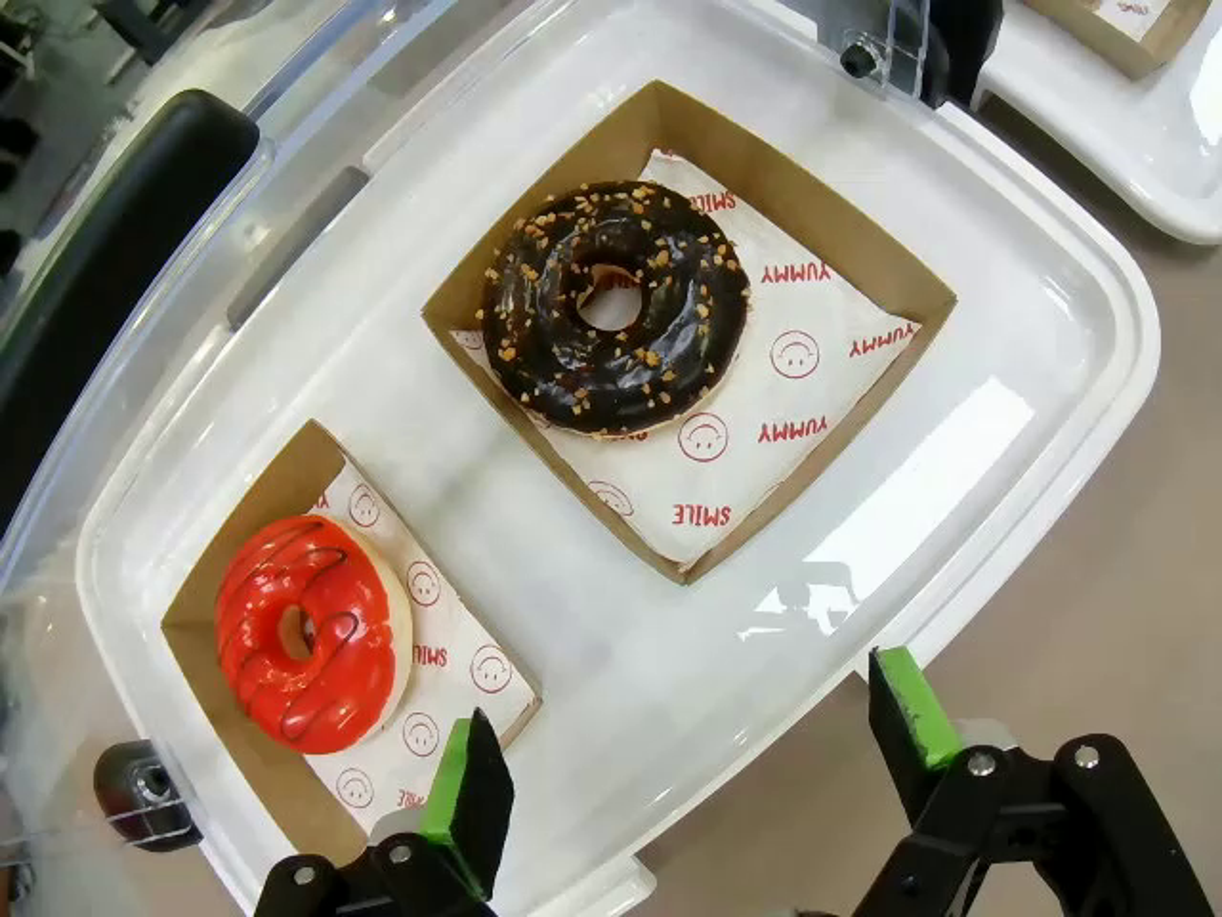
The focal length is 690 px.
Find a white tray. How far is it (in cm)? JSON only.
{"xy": [673, 682], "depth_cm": 23.4}
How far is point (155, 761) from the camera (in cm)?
24.9
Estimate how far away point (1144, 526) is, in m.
0.206
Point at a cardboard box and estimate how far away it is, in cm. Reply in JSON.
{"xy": [663, 119], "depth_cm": 25.0}
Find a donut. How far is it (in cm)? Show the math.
Pixel: (592, 381)
Endpoints: (491, 361), (734, 254)
Size in the image = sqrt((734 - 491)**2 + (361 - 254)**2) = 266 px
Actual size ~ 9.1 cm
Distance = focal length * actual size / size in the image = 690 * 9.1 / 266 = 23.6 cm
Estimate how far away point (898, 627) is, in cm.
20.4
